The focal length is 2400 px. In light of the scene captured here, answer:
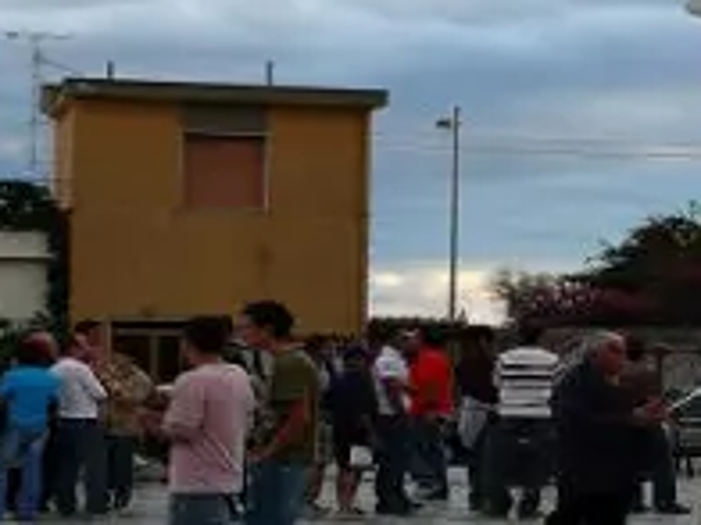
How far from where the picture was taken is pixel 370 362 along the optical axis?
67.4ft

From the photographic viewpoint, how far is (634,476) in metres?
12.8

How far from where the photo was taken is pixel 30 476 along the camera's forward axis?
19516 millimetres

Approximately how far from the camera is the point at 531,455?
19.9m

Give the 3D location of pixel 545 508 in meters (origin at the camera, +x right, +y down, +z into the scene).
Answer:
(1.73, 2.21, 21.40)

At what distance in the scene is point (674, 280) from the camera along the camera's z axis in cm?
4851

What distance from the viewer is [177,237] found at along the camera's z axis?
42.0m

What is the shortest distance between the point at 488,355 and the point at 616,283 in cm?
3436

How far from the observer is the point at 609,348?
13.3 metres

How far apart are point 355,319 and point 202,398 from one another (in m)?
31.7

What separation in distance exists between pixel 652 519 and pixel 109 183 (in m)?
23.7

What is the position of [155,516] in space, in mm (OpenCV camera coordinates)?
(-1598, 2106, 20188)

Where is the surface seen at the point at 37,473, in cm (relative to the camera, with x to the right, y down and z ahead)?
(-247, 169, 1957)

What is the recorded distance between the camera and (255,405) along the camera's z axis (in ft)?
40.6

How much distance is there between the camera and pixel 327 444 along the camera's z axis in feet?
66.7
